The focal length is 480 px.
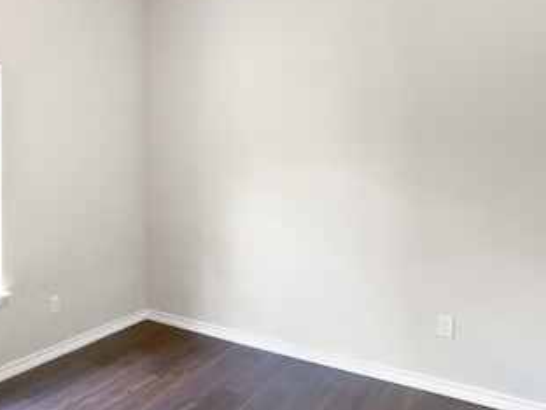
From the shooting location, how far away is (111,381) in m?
2.81

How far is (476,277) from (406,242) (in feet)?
1.27

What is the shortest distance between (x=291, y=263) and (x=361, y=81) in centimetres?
125

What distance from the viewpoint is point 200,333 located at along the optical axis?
146 inches

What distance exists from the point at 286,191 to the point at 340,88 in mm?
748

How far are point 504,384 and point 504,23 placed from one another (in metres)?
1.90

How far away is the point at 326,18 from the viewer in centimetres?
318

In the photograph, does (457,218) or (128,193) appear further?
(128,193)

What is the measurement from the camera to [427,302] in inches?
120

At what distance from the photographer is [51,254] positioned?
3.03m

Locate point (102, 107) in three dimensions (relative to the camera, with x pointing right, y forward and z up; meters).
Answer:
(-1.28, 3.40, 0.73)

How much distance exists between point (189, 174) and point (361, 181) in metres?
1.30

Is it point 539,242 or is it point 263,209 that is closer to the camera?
point 539,242

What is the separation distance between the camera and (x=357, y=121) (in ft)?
10.3

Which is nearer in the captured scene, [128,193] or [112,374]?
[112,374]

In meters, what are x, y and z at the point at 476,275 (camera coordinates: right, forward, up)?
(1.06, 2.93, -0.38)

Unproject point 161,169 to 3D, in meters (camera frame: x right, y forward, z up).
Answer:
(-0.92, 3.81, 0.30)

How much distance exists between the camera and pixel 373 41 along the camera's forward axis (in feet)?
10.1

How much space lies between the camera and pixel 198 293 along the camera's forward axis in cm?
373

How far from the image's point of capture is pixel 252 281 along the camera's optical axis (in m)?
3.52

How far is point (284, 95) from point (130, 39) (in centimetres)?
135
